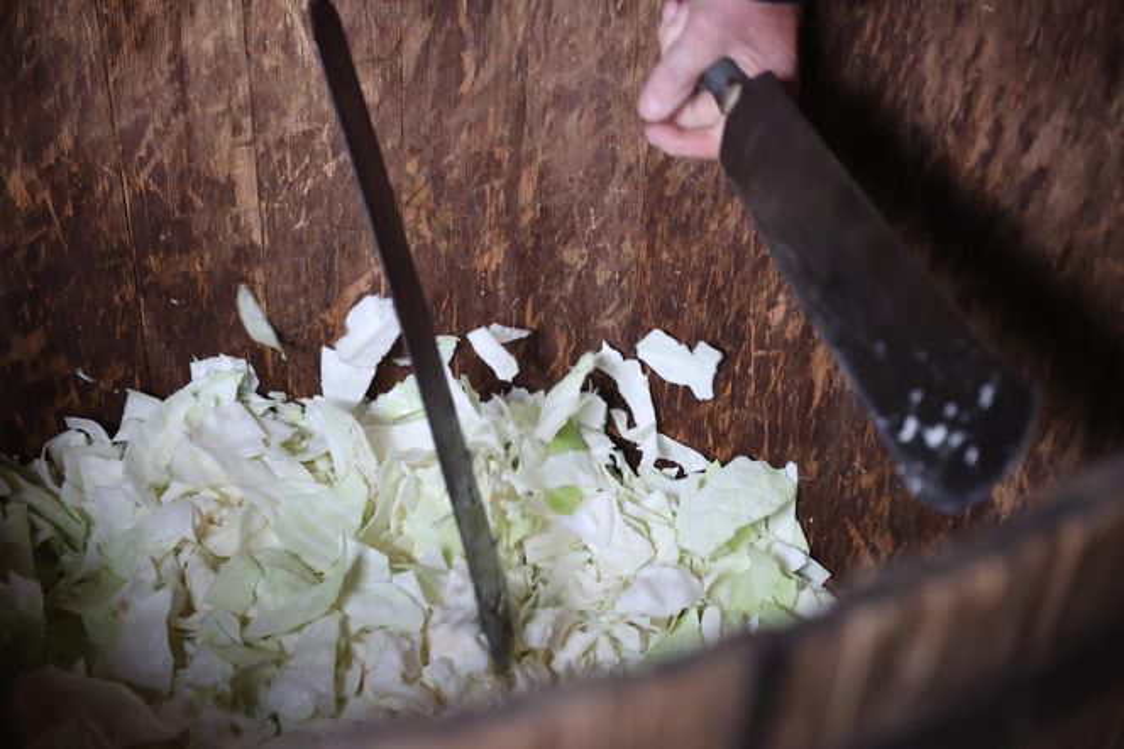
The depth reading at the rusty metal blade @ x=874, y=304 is 1.00 m.
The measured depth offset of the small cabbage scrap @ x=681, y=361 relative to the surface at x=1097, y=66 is 0.33 m.
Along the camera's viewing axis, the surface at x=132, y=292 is 1.46 m out.
